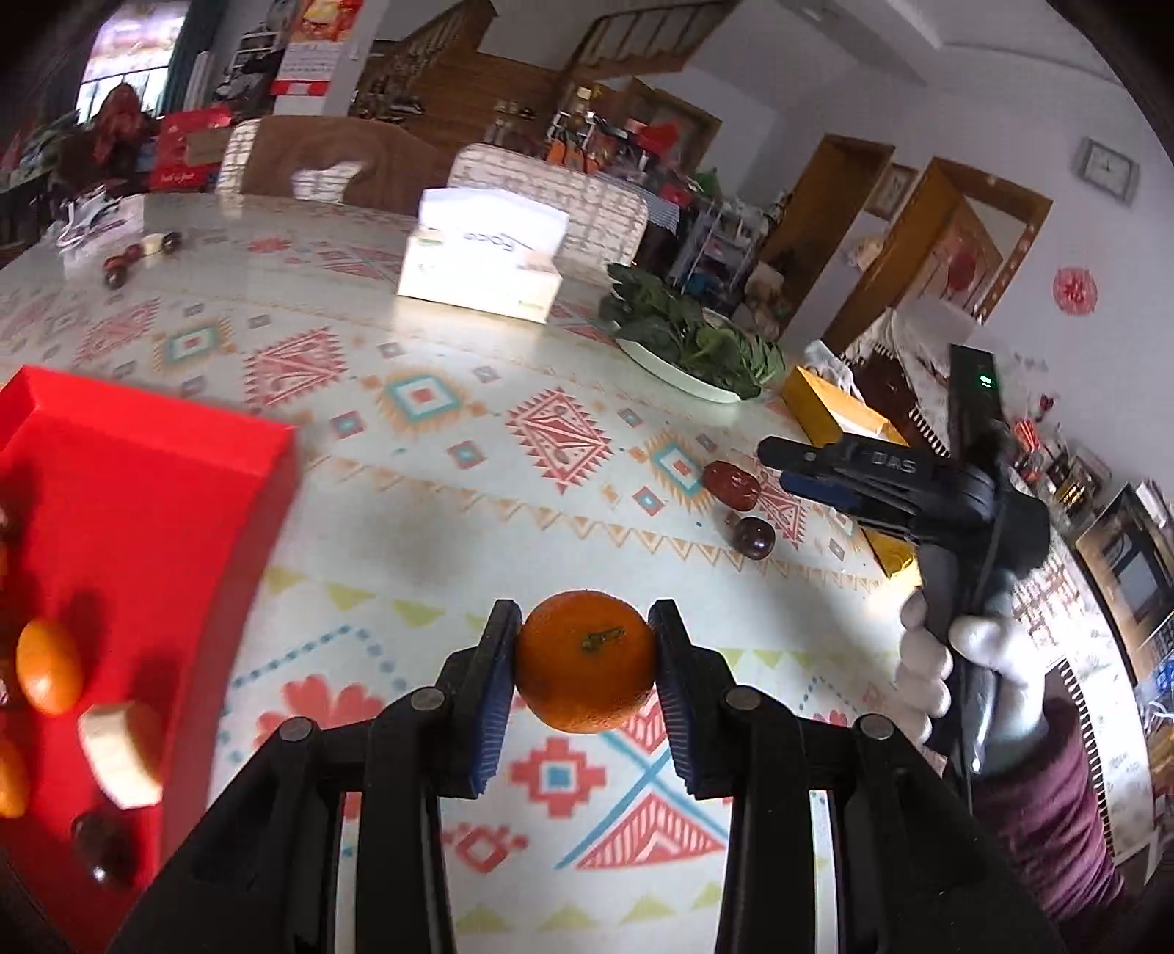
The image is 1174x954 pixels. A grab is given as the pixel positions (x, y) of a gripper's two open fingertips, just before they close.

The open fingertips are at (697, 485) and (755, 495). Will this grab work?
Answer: Yes

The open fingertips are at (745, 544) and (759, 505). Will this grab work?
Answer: No

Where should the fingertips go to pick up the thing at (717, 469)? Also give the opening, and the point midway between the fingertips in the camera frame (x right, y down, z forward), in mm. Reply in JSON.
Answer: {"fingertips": [[679, 454], [776, 520]], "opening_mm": 89, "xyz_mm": [105, -5, 319]}

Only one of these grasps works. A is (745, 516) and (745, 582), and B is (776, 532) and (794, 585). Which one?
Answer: A

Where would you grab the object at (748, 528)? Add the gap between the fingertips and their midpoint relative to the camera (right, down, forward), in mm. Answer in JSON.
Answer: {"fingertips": [[714, 531], [777, 559]], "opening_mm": 53, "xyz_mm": [105, 33, 278]}

